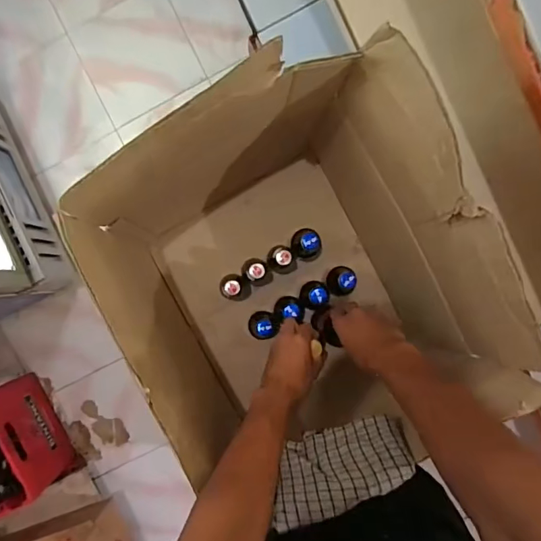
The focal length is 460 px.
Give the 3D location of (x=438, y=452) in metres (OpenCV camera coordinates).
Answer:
(0.154, 0.173, 0.435)

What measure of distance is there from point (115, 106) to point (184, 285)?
2.399 ft

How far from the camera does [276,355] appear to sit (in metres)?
0.613

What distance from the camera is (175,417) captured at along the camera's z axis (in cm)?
49.7

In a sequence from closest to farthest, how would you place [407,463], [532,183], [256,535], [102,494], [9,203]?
[256,535] < [407,463] < [532,183] < [9,203] < [102,494]

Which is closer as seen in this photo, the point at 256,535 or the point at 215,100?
the point at 256,535

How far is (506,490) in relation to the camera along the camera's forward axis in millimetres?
360

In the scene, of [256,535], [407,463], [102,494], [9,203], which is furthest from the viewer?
[102,494]

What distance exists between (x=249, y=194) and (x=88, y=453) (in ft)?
3.321

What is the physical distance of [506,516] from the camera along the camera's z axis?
351mm

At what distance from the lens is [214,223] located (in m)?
0.868

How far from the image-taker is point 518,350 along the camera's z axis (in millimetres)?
537

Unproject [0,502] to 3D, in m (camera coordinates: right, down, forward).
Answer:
(-0.697, 0.599, 1.046)

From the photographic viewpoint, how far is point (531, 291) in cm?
97.7

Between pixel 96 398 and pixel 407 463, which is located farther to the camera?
pixel 96 398

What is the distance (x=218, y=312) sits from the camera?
0.863 metres

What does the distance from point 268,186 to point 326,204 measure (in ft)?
0.365

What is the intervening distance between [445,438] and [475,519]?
0.247ft

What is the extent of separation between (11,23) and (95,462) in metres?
1.288

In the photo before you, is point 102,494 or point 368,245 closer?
point 368,245

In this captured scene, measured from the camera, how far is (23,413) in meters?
1.148

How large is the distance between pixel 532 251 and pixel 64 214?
86.5 centimetres

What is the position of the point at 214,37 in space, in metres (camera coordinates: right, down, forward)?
(-0.167, -0.622, 1.338)
